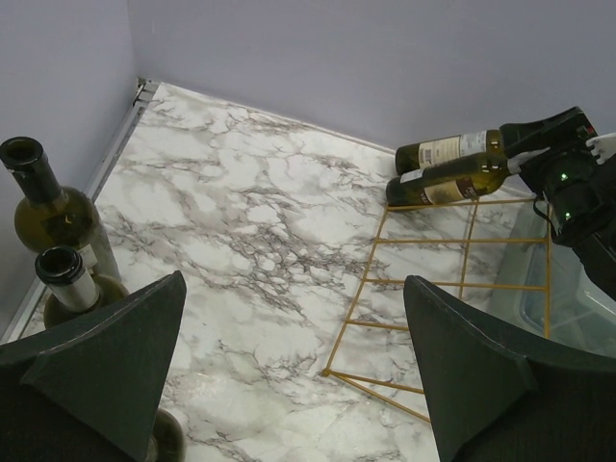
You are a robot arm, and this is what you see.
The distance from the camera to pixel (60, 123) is 0.524m.
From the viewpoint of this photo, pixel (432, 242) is 0.753m away.
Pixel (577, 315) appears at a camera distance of 0.526m.
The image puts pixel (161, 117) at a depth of 0.717m.
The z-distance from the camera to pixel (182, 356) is 0.522m.
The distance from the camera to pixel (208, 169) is 0.688m.
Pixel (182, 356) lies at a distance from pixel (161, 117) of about 0.451m.
